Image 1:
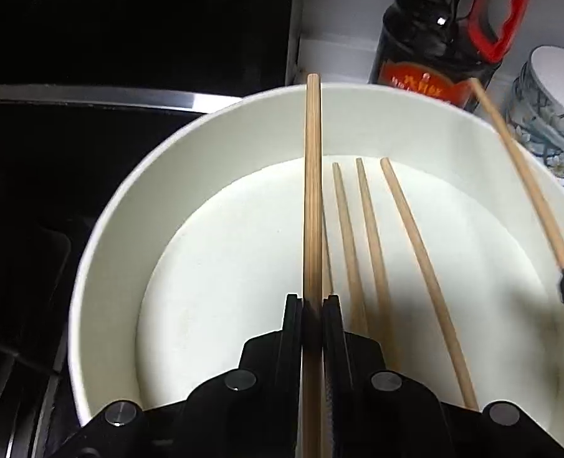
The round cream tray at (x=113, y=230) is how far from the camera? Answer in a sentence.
I'd say 0.175 metres.

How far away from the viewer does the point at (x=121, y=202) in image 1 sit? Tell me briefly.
Around 0.178 metres.

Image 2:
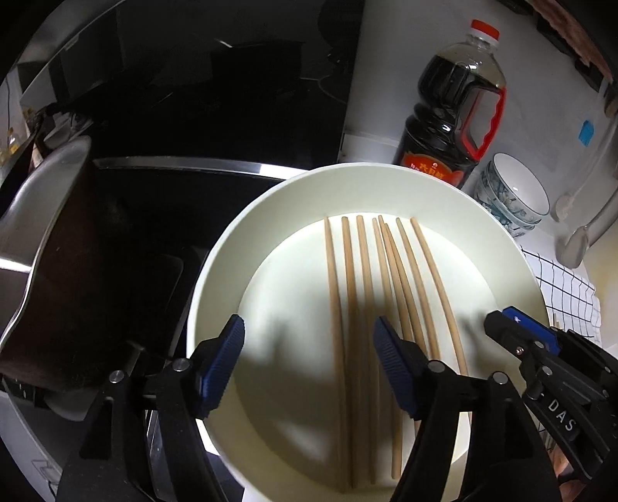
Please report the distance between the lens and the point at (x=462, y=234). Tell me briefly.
0.218 metres.

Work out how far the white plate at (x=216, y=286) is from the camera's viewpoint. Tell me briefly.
Depth: 0.143 metres.

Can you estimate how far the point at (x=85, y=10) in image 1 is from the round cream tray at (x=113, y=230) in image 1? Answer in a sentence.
They're about 0.231 metres apart.

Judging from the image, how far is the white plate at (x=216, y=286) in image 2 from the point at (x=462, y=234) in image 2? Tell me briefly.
Approximately 0.241 metres.

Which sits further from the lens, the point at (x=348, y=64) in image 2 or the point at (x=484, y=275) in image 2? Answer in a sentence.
I think the point at (x=484, y=275) in image 2.

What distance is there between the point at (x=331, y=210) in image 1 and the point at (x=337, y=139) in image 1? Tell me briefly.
roughly 0.052 metres

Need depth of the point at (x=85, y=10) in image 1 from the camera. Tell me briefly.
Estimated at 0.266 metres.

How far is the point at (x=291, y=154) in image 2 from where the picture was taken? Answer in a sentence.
I'd estimate 0.279 metres.

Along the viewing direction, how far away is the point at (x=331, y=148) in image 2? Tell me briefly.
About 0.261 metres.

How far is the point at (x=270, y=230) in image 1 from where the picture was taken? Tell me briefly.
Roughly 0.238 metres from the viewpoint.

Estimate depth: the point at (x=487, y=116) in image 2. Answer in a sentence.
The depth is 0.224 metres.

